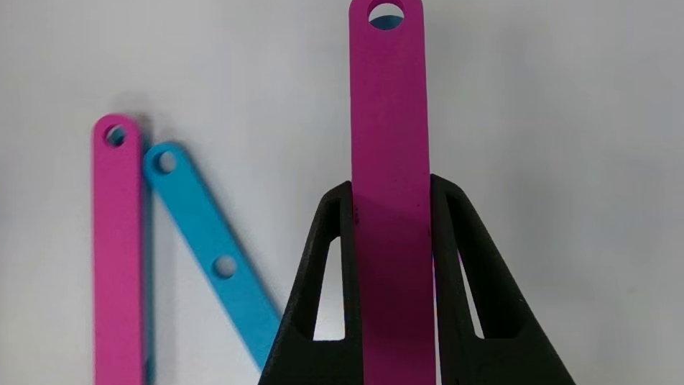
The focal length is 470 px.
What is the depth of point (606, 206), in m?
0.20
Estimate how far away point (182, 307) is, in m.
0.20
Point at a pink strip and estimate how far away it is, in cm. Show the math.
Location: (390, 151)
Edges: (354, 203), (429, 200)
Span in pixels = sqrt((429 - 354)^2 + (203 - 200)^2) = 75 px
True span: about 2.0 cm
Distance = focal length * true span / span in pixels = 470 * 2.0 / 75 = 12.5 cm
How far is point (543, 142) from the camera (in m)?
0.20
